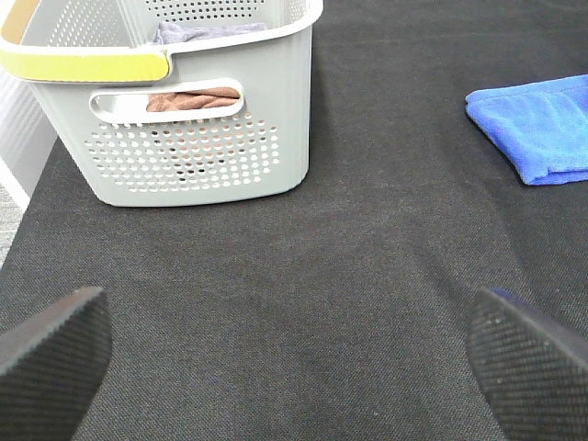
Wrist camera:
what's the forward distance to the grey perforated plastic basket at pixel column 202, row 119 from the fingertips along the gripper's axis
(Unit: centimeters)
25.2 centimeters.
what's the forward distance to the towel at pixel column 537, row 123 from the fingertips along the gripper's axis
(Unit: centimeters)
35.8 centimeters.
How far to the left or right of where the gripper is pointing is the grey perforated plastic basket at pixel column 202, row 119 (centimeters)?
Left by 6.6 centimeters.
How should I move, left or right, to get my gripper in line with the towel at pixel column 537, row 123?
Right.
